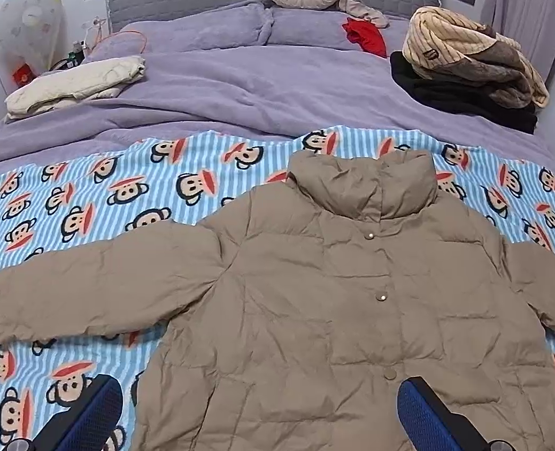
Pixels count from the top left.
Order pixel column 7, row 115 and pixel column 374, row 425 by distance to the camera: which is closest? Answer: Pixel column 374, row 425.
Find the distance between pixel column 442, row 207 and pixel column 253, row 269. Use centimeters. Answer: Around 30.4 cm.
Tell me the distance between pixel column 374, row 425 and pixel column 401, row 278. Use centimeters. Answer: roughly 20.0 cm
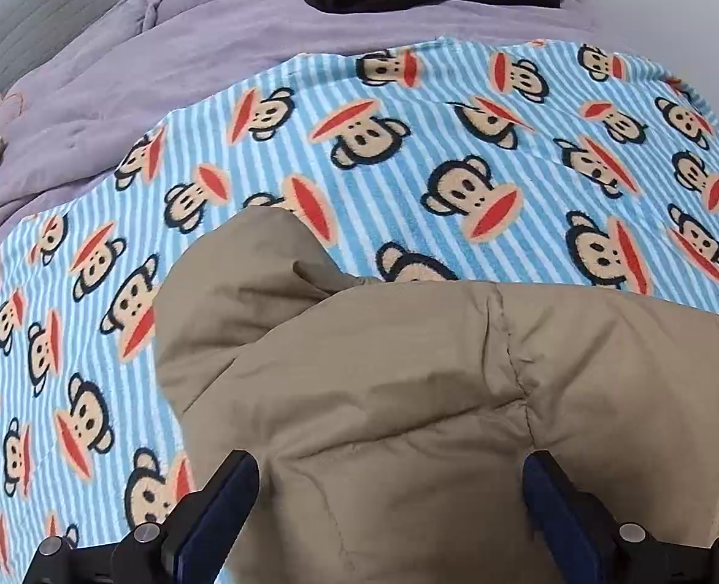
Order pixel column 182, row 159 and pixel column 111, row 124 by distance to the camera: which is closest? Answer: Pixel column 182, row 159.
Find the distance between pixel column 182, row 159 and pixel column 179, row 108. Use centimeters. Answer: Around 10.9 cm.
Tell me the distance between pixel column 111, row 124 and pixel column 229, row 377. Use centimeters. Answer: roughly 50.0 cm
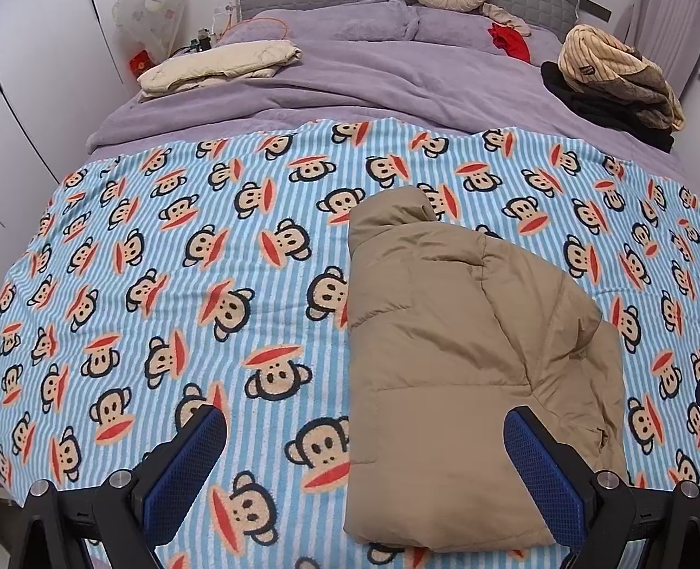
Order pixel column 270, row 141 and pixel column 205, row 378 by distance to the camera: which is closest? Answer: Pixel column 205, row 378.
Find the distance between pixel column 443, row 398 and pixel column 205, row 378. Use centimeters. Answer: Around 26.7 cm.
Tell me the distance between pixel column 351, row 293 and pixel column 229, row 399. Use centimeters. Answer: roughly 17.9 cm
